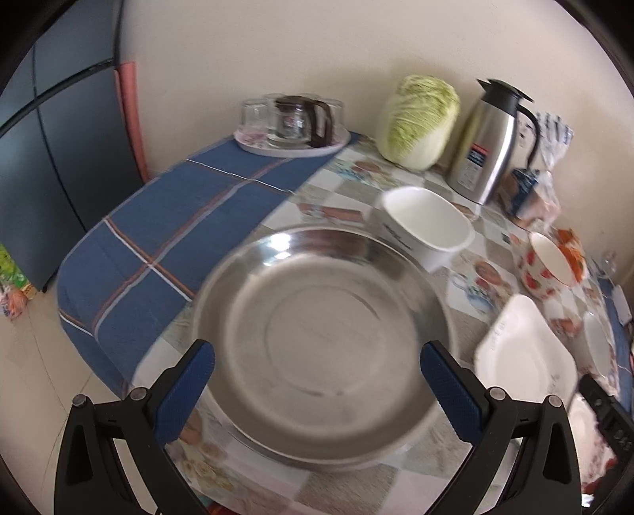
1. Has the point at (501,303) got more than 10cm of space between it and the camera?
Yes
2. Distance of the point at (350,299) from the lens? (in cm)
Around 24.9cm
3. What's the distance to the point at (398,369) from the camera position? (in cm)
Around 20.3cm
4. Seen from the camera, which is farther off, the point at (371,334) or the point at (476,107)?
The point at (476,107)
